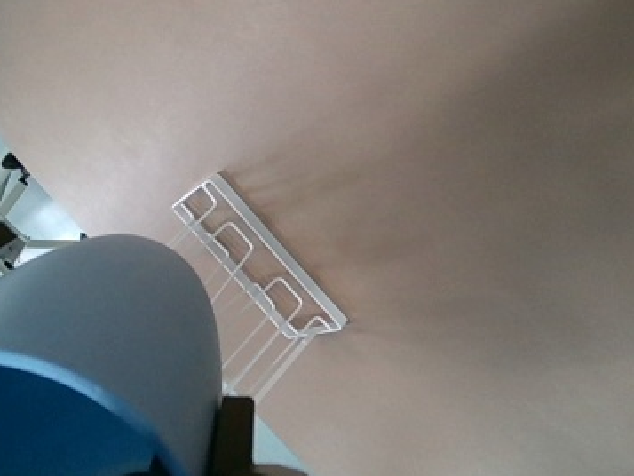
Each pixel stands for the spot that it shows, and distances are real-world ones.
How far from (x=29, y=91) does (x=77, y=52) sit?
0.21 meters

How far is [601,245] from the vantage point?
49.7 cm

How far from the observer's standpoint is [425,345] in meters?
0.74

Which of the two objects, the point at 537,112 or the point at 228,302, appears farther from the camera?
the point at 228,302

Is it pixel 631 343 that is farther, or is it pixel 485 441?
pixel 485 441

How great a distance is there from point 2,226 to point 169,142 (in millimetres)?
453

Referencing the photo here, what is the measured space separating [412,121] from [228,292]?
50.8 cm

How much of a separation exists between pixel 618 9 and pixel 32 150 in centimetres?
95.3

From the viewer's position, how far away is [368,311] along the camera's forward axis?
30.19 inches

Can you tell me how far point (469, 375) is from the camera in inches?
28.66

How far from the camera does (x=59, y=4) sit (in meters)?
0.72

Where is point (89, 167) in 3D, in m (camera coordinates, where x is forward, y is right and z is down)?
(0.985, -0.335, -0.103)

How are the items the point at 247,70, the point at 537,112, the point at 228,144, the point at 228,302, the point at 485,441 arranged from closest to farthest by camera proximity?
the point at 537,112
the point at 247,70
the point at 228,144
the point at 485,441
the point at 228,302

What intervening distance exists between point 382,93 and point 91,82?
1.420 feet

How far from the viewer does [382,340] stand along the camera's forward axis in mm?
792

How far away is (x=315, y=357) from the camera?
944 mm

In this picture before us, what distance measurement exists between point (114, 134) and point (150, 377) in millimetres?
787

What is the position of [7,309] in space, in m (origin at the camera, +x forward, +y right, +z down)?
(0.123, -0.057, 0.013)

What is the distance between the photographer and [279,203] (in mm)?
723

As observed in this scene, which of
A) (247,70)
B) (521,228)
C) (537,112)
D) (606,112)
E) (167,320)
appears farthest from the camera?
(247,70)

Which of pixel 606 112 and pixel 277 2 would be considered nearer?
pixel 606 112

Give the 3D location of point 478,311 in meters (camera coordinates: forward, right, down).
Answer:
(0.640, 0.144, 0.065)

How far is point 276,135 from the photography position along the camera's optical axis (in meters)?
0.64
